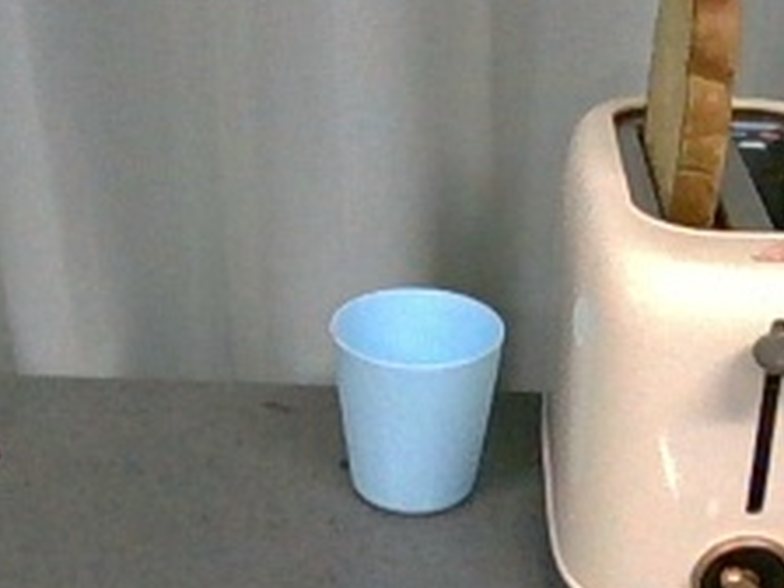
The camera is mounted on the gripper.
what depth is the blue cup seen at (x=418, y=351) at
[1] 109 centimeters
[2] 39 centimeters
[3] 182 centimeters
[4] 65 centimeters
4
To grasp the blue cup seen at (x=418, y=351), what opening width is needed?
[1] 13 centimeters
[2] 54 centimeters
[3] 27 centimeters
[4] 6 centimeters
4
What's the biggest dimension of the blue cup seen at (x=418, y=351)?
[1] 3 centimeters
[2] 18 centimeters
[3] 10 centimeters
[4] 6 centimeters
3
